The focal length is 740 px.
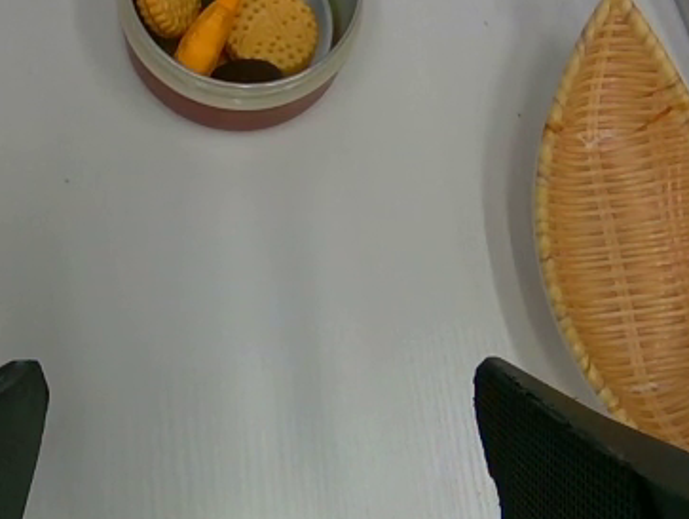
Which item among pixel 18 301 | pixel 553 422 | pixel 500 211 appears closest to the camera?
pixel 553 422

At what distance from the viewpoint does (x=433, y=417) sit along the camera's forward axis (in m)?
0.369

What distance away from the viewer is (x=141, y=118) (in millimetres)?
367

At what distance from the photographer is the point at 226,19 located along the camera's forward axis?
0.341 m

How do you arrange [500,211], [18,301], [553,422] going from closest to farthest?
[553,422] < [18,301] < [500,211]

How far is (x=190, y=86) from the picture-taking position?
1.089 ft

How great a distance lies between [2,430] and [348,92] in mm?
304

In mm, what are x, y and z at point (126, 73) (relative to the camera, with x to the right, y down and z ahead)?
(-111, -95, 370)

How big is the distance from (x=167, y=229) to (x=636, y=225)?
241 millimetres

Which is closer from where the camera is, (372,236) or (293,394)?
(293,394)

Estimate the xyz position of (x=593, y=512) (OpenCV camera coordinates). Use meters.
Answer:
(0.032, 0.033, 0.099)

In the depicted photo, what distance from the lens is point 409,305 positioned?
378 millimetres

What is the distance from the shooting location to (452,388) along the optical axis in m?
0.374

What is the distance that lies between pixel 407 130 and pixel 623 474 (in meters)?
0.319

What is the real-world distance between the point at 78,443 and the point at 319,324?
0.128m

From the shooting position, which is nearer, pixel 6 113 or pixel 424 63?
pixel 6 113

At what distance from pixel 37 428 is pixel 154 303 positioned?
0.214m

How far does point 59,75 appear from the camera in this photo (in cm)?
36.2

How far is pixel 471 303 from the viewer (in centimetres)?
38.5

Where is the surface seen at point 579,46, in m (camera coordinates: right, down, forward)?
(0.113, -0.103, 0.379)

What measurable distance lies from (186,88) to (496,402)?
0.240 metres

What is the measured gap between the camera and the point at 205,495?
33.7 cm

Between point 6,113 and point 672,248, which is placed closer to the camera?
point 6,113
